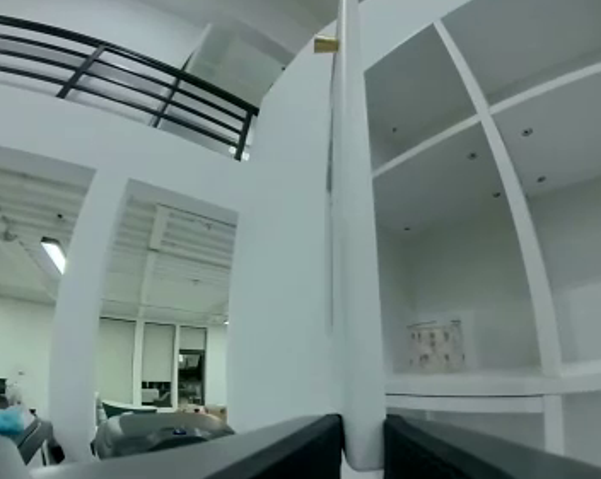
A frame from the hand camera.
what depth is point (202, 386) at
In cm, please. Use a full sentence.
The depth of point (202, 386) is 558.8 cm.
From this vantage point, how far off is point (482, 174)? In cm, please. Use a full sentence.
The estimated depth of point (482, 174) from the camera is 34.8 cm.
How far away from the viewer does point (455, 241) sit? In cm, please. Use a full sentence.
Measured from the camera, point (455, 241) is 47.1 cm away.
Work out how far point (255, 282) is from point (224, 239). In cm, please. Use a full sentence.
The Euclidean distance from point (255, 282) to point (224, 239) measures 139.2 cm.
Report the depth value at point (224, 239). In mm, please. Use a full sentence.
The distance from the camera to point (224, 239) is 2658 mm.
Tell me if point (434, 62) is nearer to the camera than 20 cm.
No
